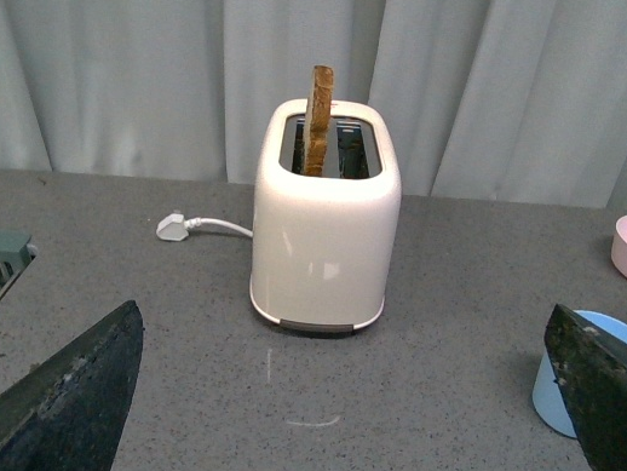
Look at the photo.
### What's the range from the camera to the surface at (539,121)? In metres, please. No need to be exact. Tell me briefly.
I'd estimate 0.66 meters.

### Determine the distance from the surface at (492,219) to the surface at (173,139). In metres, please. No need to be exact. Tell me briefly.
Best guess: 0.47 meters.

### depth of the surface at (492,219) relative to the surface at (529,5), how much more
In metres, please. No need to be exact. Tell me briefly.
I'd say 0.12 meters.

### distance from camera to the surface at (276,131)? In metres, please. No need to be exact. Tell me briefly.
0.48 meters, roughly.

